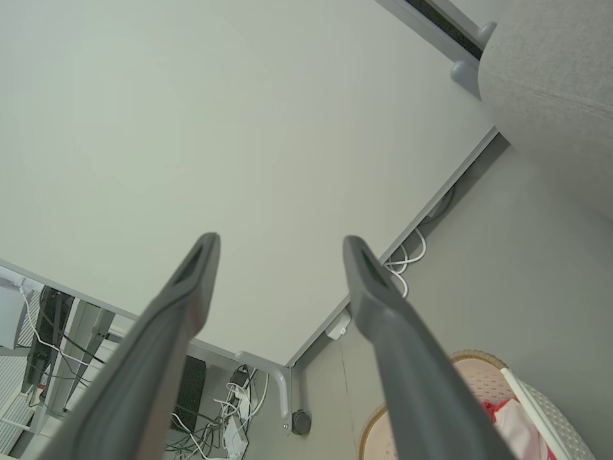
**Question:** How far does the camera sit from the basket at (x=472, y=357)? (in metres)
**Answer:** about 0.436 metres

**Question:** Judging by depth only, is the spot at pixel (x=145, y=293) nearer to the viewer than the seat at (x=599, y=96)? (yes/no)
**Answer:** no

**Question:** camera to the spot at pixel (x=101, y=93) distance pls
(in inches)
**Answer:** about 23.8 inches

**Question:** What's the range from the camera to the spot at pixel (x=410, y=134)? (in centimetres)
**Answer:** about 70.8 centimetres

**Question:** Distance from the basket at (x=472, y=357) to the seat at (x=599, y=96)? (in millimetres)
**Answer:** about 339 millimetres

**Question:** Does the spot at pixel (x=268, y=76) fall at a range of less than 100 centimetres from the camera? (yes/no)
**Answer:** yes

